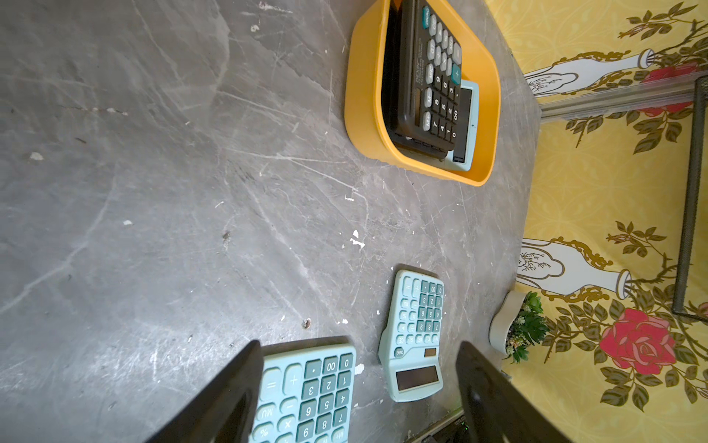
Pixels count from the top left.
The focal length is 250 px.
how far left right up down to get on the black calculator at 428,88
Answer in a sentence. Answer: The horizontal and vertical correction to target the black calculator at 428,88 is 7.1 cm to the right and 8.2 cm up.
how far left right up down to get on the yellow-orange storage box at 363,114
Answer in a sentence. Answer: The horizontal and vertical correction to target the yellow-orange storage box at 363,114 is 0.7 cm to the right and 6.3 cm up.
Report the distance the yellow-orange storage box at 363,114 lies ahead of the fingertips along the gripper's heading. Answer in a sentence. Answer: The forward offset of the yellow-orange storage box at 363,114 from the gripper's fingertips along the approach axis is 17.4 cm.
